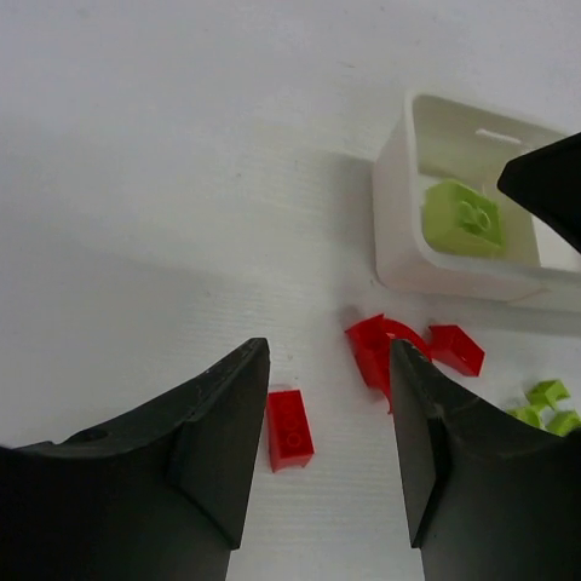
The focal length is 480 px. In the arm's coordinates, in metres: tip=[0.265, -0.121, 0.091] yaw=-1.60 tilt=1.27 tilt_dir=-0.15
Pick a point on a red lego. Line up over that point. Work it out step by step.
Red lego: pixel (291, 442)
Where the gripper would land: (277, 388)
Offset right in the picture ~ 0.007 m
Offset up in the picture ~ -0.025 m
Picture right, in the arm's axes = (cos(yaw), sin(yaw)) = (cos(-1.60), sin(-1.60)) = (-0.029, -1.000)
Picture up, in the arm's axes = (-sin(yaw), cos(yaw)) = (1.000, -0.029)
Move = offset right * picture right + offset up * picture up = 0.007 * (-0.029, -1.000) + (-0.025) * (1.000, -0.029) = (-0.025, -0.006) m
Target = tip + move = (0.265, -0.121) + (-0.025, -0.006) = (0.240, -0.127) m
Length of the move = sqrt((-0.025)**2 + (-0.006)**2) = 0.026 m
Lined up to begin with (within 0.02 m)? 0.026 >= 0.02, so no
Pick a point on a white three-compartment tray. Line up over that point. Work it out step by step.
White three-compartment tray: pixel (443, 138)
Where the gripper would land: (277, 388)
Offset right in the picture ~ 0.080 m
Offset up in the picture ~ 0.139 m
Picture right, in the arm's axes = (cos(yaw), sin(yaw)) = (cos(-1.60), sin(-1.60)) = (-0.029, -1.000)
Picture up, in the arm's axes = (-sin(yaw), cos(yaw)) = (1.000, -0.029)
Move = offset right * picture right + offset up * picture up = 0.080 * (-0.029, -1.000) + 0.139 * (1.000, -0.029) = (0.137, -0.084) m
Target = tip + move = (0.265, -0.121) + (0.137, -0.084) = (0.402, -0.205) m
Length of the move = sqrt(0.137**2 + (-0.084)**2) = 0.161 m
Lined up to begin with (within 0.02 m)? 0.161 >= 0.02, so no
